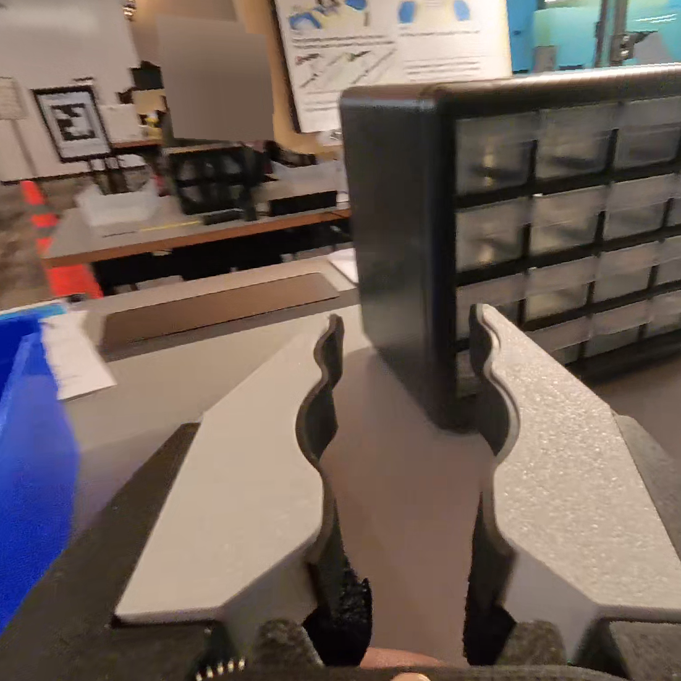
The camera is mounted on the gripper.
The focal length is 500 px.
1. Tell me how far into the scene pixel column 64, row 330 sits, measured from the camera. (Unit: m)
Approximately 0.581 m.
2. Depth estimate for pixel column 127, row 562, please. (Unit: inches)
Approximately 2.8 in.
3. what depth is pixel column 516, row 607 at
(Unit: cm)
Approximately 6.7 cm.
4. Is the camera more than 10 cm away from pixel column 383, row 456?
Yes.
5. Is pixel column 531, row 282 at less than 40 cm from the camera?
Yes.
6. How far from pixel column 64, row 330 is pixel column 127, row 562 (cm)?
Approximately 57.2 cm.
